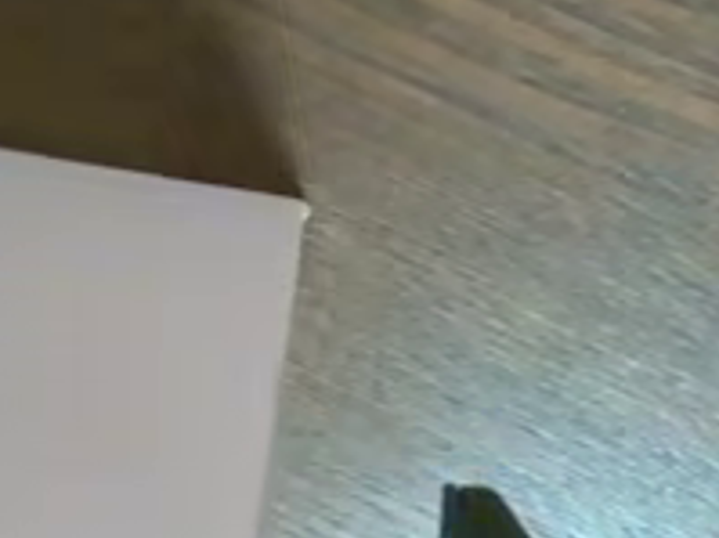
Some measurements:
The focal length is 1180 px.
Can you measure point (713,409) to point (214,102)? Answer in metres. Leave out the unit. -> 0.084
Depth of point (713,409) from the viewer? Answer in metres. Leave out the unit. -> 0.176
Need depth of point (670,305) from the camera. Answer in metres. Leave out the unit. -> 0.171
Tell me the distance between the camera and point (630,95). Answer in metres. Leave out the unit. -> 0.162
